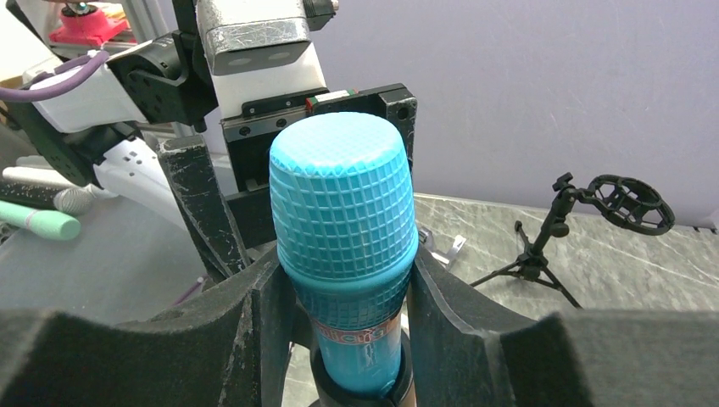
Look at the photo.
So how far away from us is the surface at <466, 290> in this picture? 9.2 cm
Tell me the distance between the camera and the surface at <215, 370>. 6.6 cm
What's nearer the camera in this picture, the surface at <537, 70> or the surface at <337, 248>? The surface at <337, 248>
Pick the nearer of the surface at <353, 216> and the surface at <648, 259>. The surface at <353, 216>
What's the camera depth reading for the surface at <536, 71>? 54.8 cm
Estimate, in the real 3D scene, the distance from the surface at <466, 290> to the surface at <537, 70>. 55.6 cm
